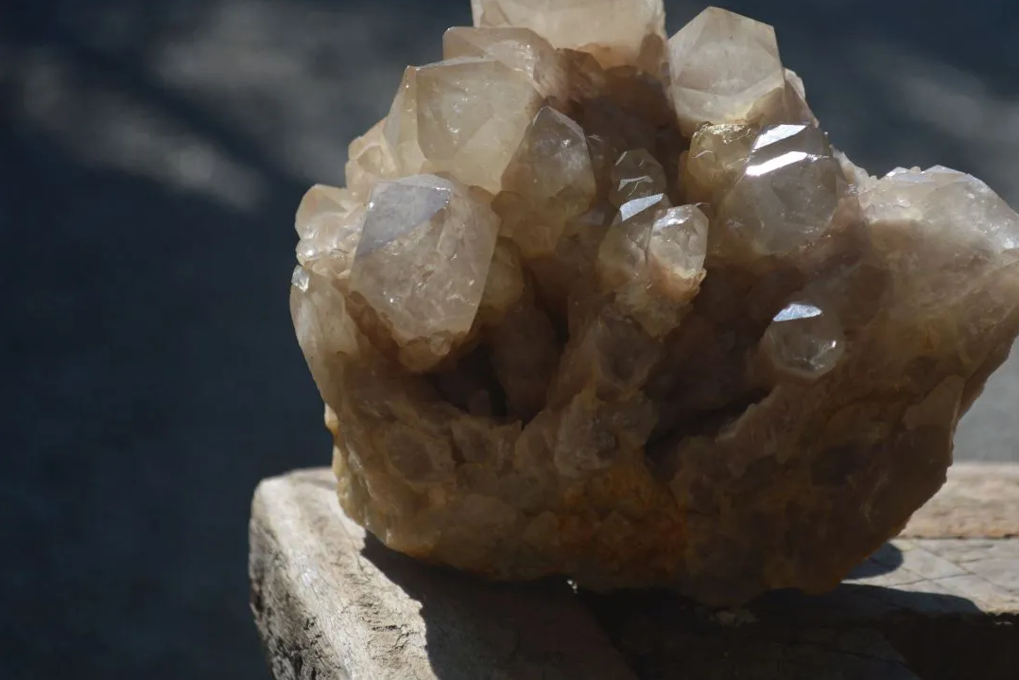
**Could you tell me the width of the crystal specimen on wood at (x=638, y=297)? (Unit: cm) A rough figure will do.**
around 12 centimetres

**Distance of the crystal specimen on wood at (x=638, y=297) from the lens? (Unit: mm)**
around 381 millimetres

